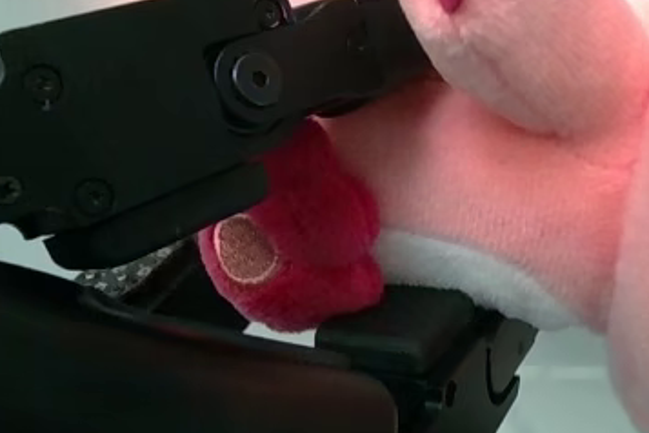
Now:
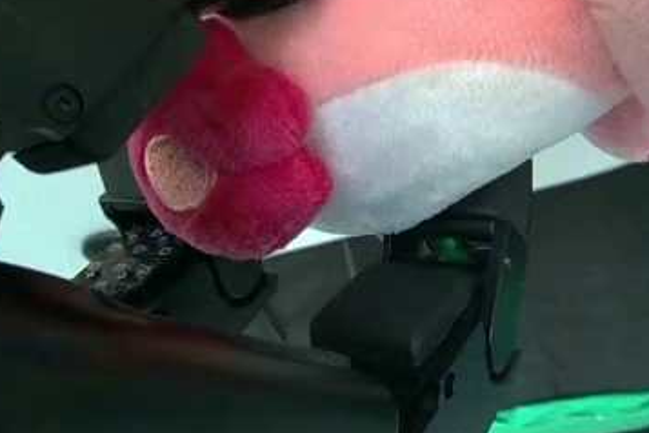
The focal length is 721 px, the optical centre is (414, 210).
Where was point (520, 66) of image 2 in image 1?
moved
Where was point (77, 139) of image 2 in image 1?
on the gripper
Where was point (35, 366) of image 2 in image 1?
on the gripper
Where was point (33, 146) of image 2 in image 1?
on the gripper
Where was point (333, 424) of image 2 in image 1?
on the gripper
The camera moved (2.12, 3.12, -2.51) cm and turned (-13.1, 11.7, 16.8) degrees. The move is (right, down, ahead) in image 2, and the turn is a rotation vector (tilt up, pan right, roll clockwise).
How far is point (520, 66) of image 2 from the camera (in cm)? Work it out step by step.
In image 1: it moved, so can't triangulate
Estimated depth ≈ 8.9 cm
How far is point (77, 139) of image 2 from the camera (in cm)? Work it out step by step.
In image 1: it moves with the camera, so can't triangulate
Estimated depth ≈ 7.2 cm
